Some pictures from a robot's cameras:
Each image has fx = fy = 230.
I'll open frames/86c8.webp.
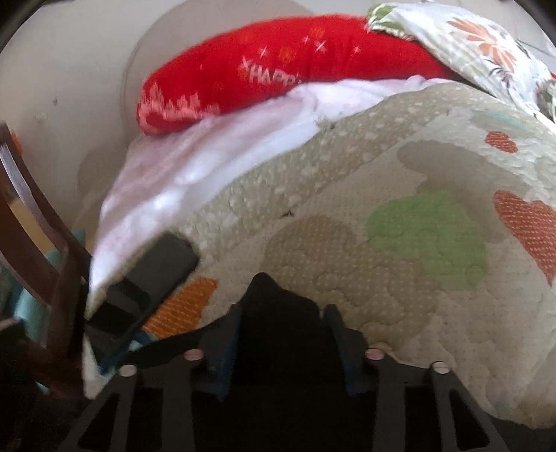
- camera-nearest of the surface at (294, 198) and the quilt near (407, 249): The quilt near (407, 249)
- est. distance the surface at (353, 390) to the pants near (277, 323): 6.3 cm
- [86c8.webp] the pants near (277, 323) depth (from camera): 11.6 cm
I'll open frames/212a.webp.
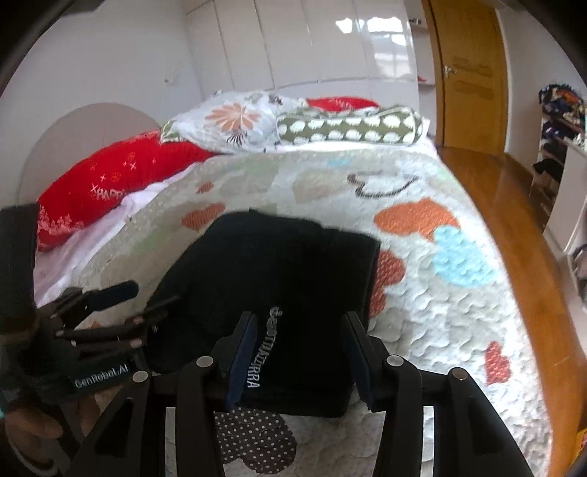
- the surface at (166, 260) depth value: 30.5 cm
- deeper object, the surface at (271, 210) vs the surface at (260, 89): The surface at (260, 89)
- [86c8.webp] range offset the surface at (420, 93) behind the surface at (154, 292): 9.8 cm
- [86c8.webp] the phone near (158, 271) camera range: 20.6 cm
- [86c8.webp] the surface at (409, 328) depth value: 10.1 cm
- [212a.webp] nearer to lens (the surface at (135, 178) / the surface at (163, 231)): The surface at (163, 231)
